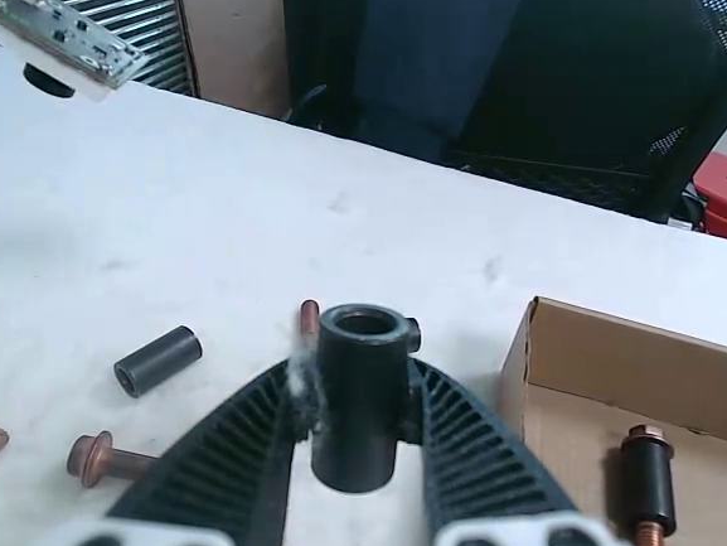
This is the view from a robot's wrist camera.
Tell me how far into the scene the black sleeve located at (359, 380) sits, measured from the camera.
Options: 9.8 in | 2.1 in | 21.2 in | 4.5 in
4.5 in
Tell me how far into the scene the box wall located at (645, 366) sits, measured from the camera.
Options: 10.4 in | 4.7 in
10.4 in
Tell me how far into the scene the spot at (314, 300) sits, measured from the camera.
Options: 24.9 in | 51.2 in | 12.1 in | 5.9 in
12.1 in
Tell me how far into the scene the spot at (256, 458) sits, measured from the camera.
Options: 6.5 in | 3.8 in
3.8 in
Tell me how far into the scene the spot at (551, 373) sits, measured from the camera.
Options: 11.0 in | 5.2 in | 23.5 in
11.0 in
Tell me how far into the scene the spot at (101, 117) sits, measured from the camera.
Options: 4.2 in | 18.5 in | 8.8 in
18.5 in
